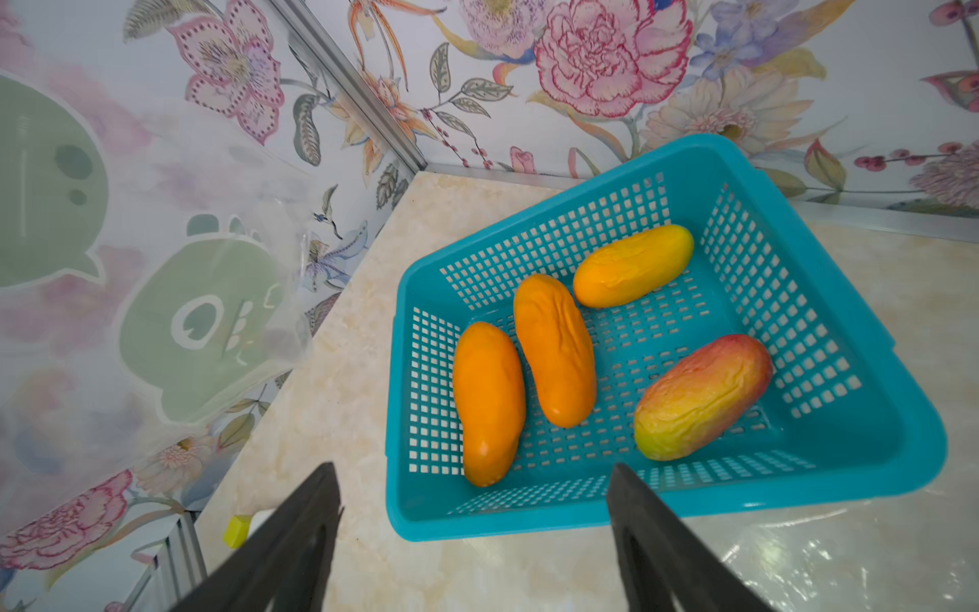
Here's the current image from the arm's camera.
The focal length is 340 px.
Measure the sideways offset of the teal basket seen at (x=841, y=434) from the jaws. I need it in centimetres. Tell me briefly. -> Close to 22.6 cm right.
teleop check: sideways distance from claw to the orange mango seen at (x=487, y=375), in centimetres? Tell me briefly. -> About 0.7 cm right.
